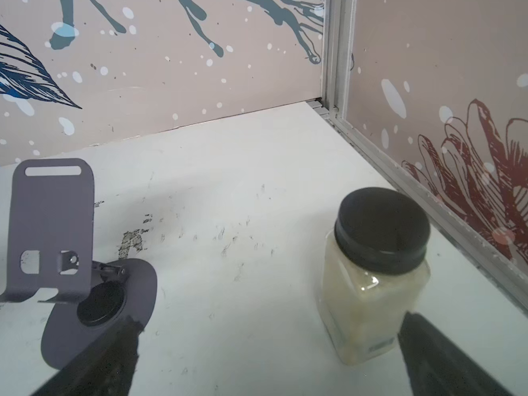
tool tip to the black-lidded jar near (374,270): 4.9 centimeters
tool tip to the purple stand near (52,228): 16.1 centimeters
